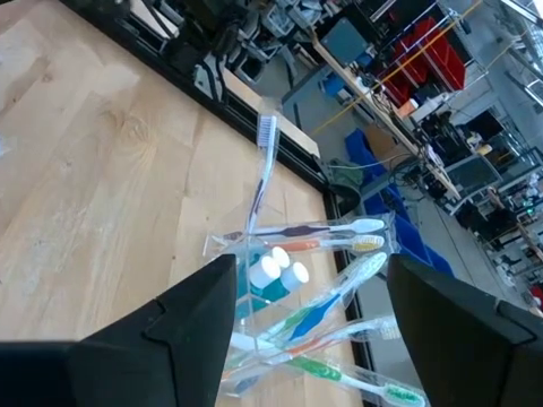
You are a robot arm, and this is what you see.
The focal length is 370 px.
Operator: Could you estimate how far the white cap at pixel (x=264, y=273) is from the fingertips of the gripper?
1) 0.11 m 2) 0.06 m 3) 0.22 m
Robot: 3)
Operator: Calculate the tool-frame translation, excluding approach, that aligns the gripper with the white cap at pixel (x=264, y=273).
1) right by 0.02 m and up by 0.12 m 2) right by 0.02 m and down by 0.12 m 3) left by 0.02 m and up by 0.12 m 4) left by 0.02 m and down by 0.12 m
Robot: 4)
